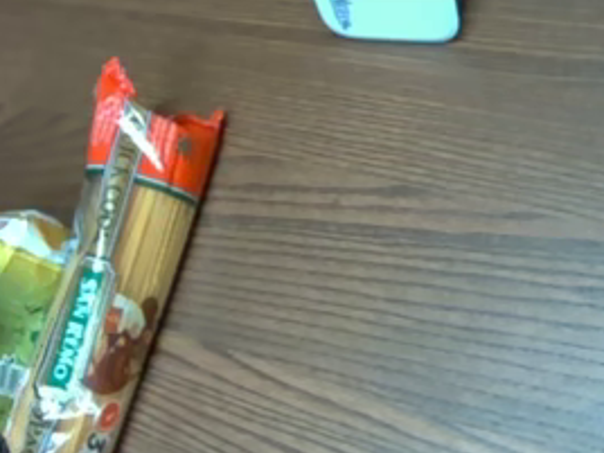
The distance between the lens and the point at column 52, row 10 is 57.9cm.
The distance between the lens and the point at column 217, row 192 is 47.0cm.
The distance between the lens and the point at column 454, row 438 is 37.1cm.
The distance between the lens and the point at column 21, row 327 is 45.1cm.
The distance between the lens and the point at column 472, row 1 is 44.9cm.
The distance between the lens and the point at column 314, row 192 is 44.5cm.
